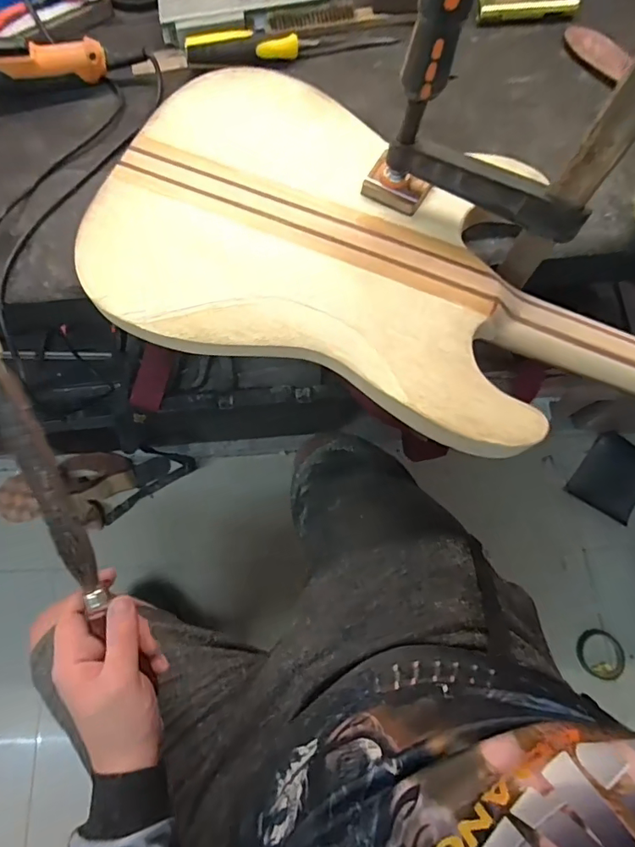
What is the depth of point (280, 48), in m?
0.545
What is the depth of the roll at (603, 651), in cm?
101.3
